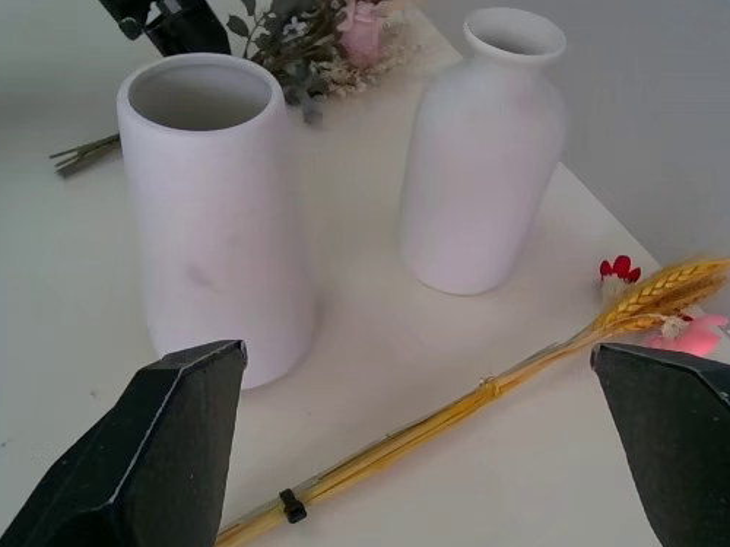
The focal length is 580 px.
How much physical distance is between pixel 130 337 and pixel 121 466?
0.840 feet

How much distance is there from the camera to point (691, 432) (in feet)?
0.242

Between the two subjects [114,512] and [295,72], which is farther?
[295,72]

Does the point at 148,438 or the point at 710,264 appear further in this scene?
the point at 710,264

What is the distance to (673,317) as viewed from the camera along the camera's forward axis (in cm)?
30.9

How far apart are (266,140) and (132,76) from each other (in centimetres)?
5.6

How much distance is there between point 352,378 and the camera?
0.980 ft

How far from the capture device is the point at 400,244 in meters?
0.353

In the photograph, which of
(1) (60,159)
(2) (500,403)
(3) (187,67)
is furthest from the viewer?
(1) (60,159)

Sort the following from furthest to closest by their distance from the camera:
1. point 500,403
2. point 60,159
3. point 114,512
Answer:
point 60,159 > point 500,403 > point 114,512

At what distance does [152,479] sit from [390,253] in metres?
0.303

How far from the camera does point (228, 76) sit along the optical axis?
22.9 centimetres

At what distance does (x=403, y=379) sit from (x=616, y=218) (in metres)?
0.215

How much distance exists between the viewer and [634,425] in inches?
3.48

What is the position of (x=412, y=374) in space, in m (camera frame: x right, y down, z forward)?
(0.025, 0.054, 0.304)

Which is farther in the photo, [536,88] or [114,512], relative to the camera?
[536,88]

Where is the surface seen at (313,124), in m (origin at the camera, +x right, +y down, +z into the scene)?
(-0.039, -0.112, 0.441)

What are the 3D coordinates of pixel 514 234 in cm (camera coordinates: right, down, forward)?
(8.2, -2.2, 31.8)

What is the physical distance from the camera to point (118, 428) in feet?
0.215

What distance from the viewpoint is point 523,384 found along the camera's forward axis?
306mm

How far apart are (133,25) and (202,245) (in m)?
0.253

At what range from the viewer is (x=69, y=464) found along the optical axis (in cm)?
6.2
